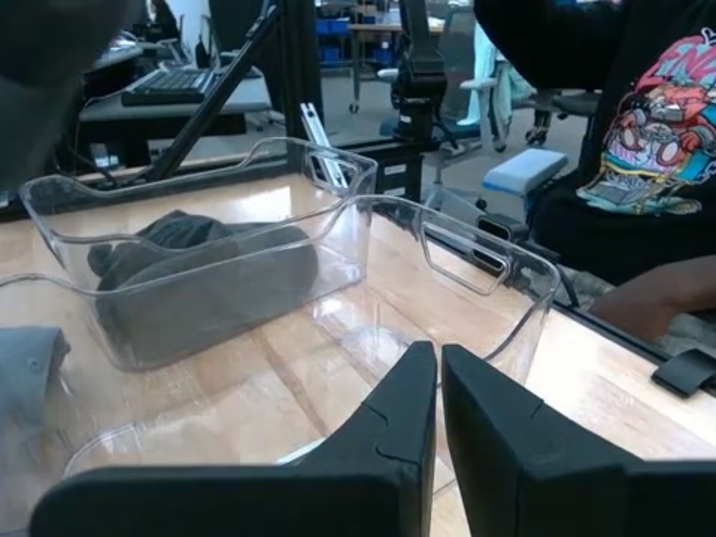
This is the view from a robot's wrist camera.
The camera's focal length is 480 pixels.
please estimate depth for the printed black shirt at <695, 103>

about 60.9 cm

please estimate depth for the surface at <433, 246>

about 53.2 cm

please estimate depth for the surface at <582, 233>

about 73.5 cm

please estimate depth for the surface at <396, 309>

about 42.9 cm

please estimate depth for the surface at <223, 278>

about 42.2 cm

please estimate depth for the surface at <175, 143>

about 71.4 cm

